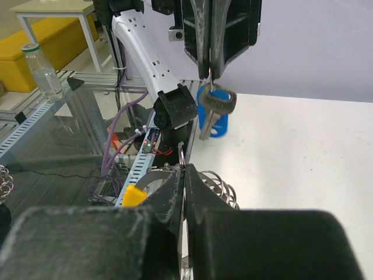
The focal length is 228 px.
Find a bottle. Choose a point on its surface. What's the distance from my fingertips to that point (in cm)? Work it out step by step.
Where the fingertips would meet: pixel (185, 168), depth ~ 14.9 cm
Bottle: pixel (42, 73), depth ~ 66.3 cm
Forward = object depth - fingertip depth = 66.3 - 14.9 = 51.4 cm
Right of the fingertips ~ -42.7 cm
Down from the fingertips ~ -22.0 cm
Straight-line distance = sqrt(forward**2 + right**2 + down**2) = sqrt(51.4**2 + (-42.7)**2 + (-22.0)**2) = 70.4 cm
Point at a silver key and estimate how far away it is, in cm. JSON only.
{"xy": [220, 100], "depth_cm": 14.2}
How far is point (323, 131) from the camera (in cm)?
58.7
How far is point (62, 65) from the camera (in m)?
2.586
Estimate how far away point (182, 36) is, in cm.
20.0
